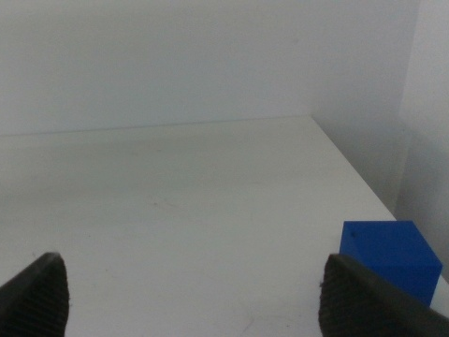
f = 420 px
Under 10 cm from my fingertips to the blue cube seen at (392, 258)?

No

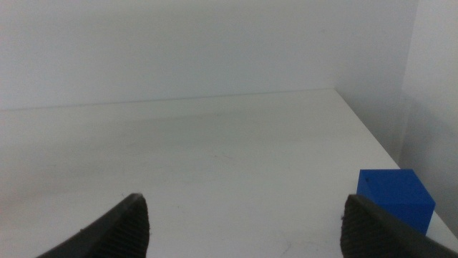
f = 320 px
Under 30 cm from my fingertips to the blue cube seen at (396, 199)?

Yes

